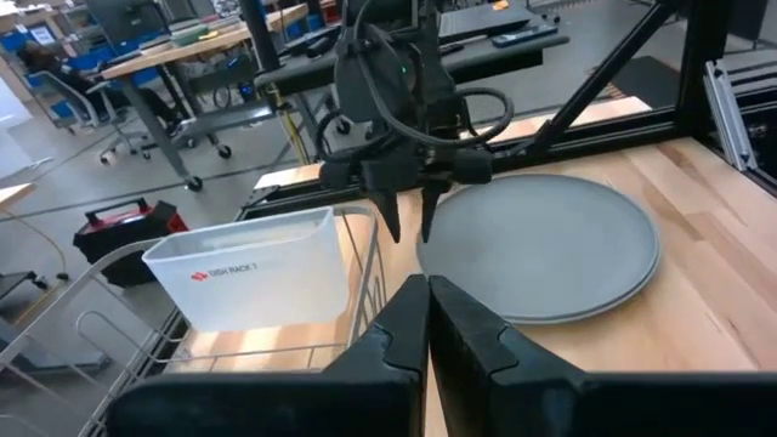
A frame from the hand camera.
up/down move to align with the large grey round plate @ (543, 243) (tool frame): 5.1 inches down
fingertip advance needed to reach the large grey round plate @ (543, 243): 13.4 inches
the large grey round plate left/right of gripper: Right
